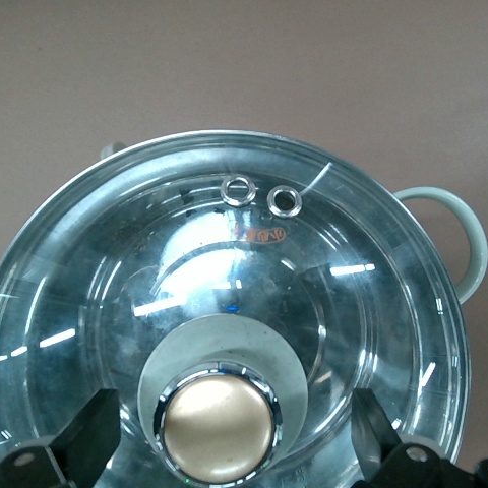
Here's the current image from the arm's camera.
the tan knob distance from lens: 14 cm
